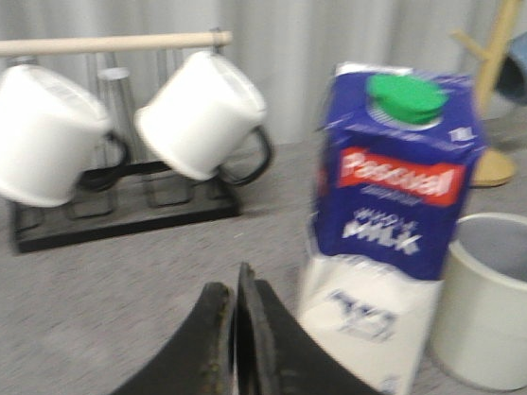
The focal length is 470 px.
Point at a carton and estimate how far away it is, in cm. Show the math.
Position in the image: (395, 228)
Opposite edges: (311, 220), (450, 242)
Apparent size = sqrt((450 - 311)^2 + (242 - 220)^2) = 141 px
True size: about 7.2 cm
Depth = focal length * true size / apparent size = 470 * 7.2 / 141 = 24.0 cm
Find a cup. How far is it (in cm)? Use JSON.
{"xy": [494, 302], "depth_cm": 28.0}
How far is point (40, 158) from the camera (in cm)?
37.5
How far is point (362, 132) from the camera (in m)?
0.220
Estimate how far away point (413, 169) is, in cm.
22.1
